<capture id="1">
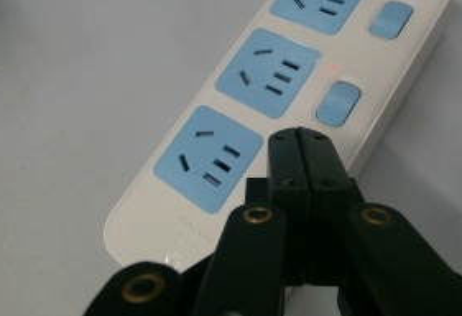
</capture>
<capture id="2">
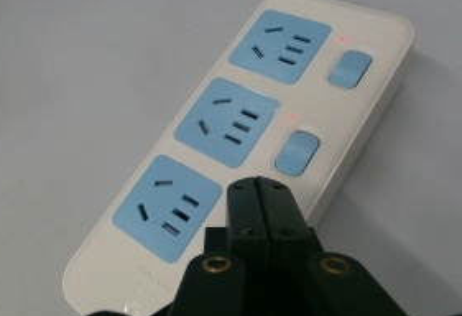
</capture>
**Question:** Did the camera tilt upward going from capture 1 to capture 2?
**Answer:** yes

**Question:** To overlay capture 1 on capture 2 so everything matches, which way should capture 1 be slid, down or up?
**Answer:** down

